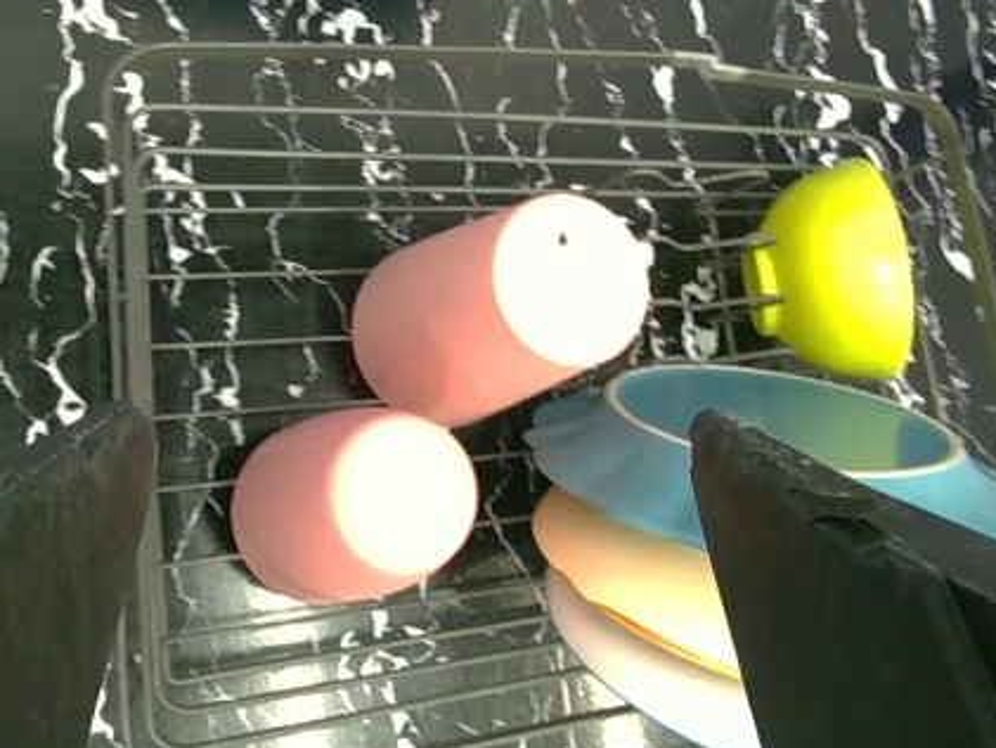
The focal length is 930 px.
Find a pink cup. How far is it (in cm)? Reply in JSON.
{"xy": [353, 503], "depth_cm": 29.5}
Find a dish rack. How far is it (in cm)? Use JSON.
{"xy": [296, 727], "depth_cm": 39.6}
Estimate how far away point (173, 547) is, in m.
0.397
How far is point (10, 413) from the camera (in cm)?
38.6
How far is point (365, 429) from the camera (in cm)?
30.4
